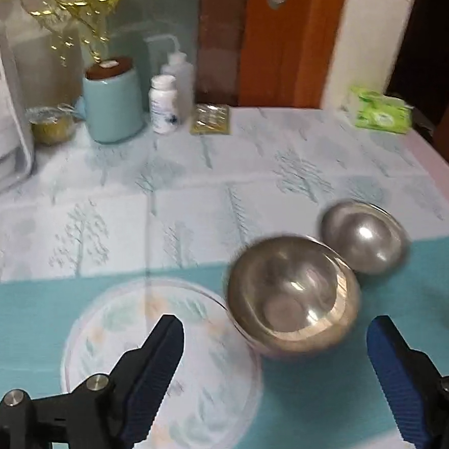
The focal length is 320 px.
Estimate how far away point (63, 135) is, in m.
0.47
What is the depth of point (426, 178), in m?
0.54
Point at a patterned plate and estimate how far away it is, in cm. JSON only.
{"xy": [210, 406], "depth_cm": 25.6}
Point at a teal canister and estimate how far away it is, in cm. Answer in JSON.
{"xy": [113, 105], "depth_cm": 43.3}
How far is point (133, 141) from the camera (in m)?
0.49
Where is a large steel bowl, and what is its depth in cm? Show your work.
Pixel: (292, 295)
Edge pixels: (227, 303), (358, 286)
Apparent span = √((358 − 227)² + (303 − 286)²) = 132 px
True span ≈ 12.1 cm
Distance = focal length × true span / apparent span = 320 × 12.1 / 132 = 29.3 cm
